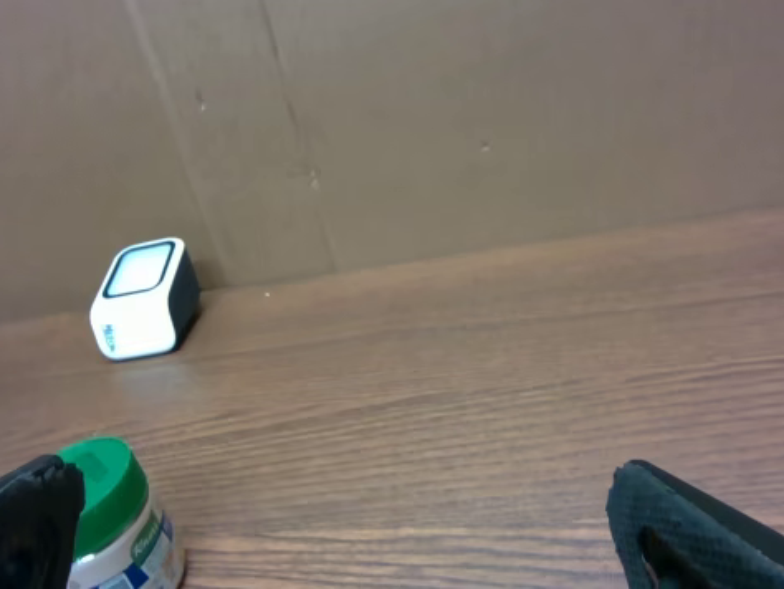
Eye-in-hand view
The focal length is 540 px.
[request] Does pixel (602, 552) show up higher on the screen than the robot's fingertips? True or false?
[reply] false
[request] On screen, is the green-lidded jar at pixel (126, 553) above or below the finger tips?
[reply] below
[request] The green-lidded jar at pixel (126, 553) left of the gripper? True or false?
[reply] true
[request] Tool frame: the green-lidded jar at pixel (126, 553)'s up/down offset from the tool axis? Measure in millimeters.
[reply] 158 down
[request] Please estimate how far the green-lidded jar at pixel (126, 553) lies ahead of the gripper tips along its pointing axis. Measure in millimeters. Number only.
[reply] 113
